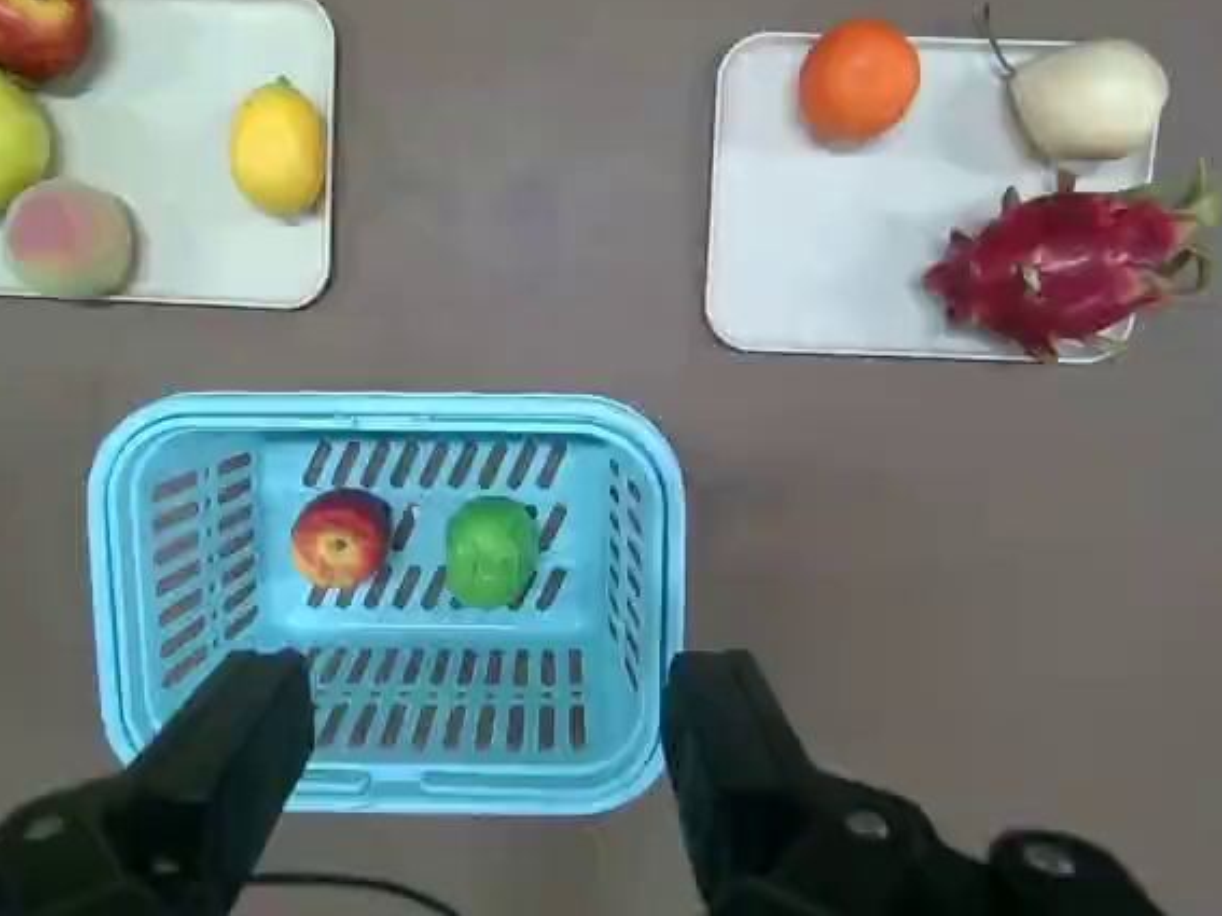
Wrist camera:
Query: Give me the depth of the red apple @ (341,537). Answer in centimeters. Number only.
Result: 56.6
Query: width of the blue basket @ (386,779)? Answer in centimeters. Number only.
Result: 32.3
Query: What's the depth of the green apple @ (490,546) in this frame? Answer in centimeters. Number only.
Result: 55.5
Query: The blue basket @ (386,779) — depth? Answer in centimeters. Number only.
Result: 47.3
